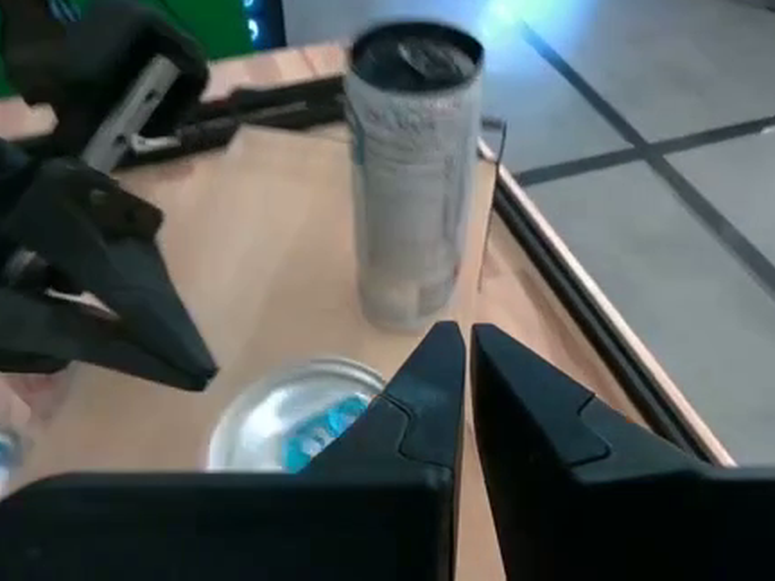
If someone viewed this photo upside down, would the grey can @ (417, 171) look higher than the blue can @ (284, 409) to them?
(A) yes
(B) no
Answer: (B)
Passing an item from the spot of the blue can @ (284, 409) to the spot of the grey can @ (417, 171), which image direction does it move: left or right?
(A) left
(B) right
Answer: (B)
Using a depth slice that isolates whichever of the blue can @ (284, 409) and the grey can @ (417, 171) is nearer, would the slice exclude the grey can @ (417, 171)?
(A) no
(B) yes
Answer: (B)
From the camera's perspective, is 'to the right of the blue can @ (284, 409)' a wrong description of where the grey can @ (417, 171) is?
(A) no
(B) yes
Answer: (A)
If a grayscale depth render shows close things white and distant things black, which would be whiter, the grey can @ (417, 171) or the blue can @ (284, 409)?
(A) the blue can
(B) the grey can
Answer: (A)
